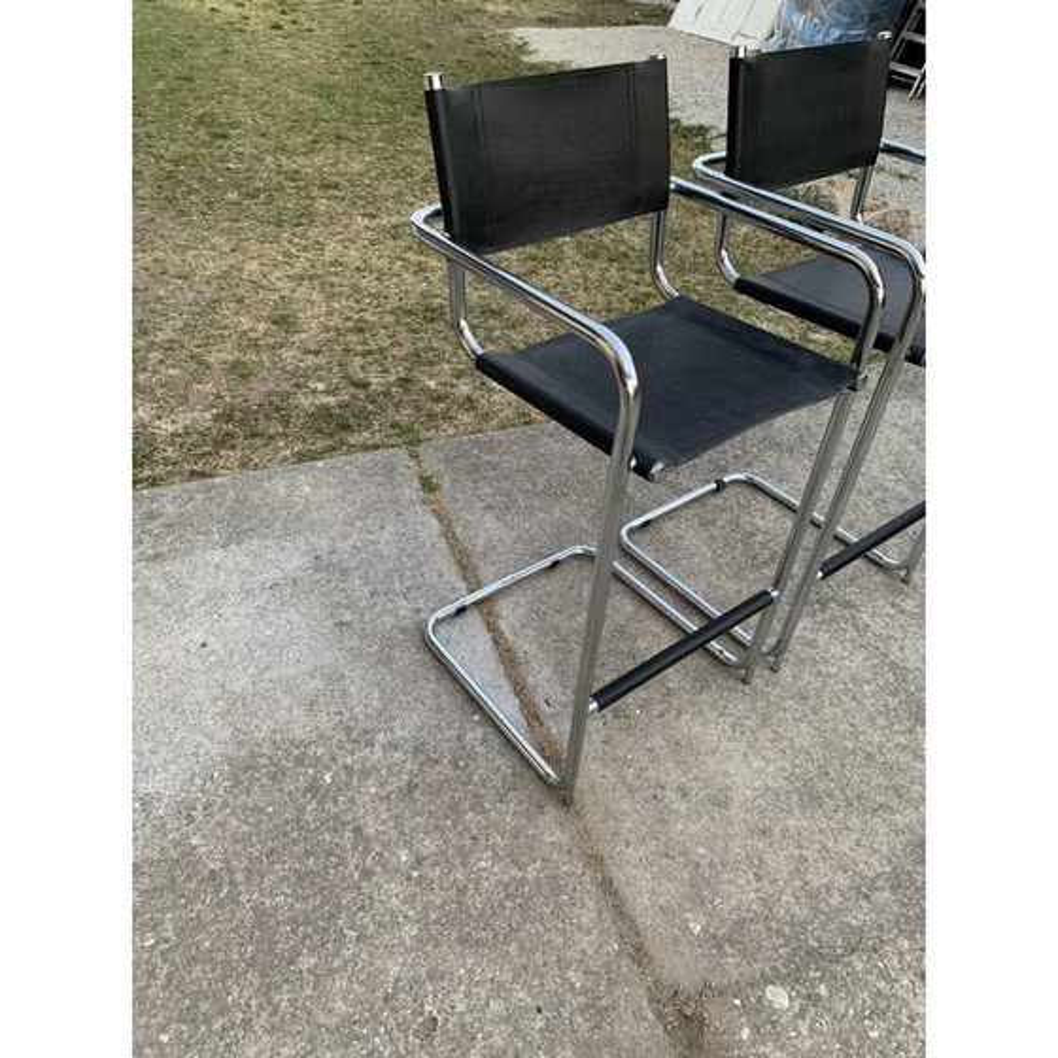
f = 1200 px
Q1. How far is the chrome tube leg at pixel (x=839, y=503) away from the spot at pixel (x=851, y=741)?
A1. 0.46 m

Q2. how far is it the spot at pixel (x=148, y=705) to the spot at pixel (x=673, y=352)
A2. 1.10 m

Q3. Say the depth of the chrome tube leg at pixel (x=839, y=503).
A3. 2.00 m

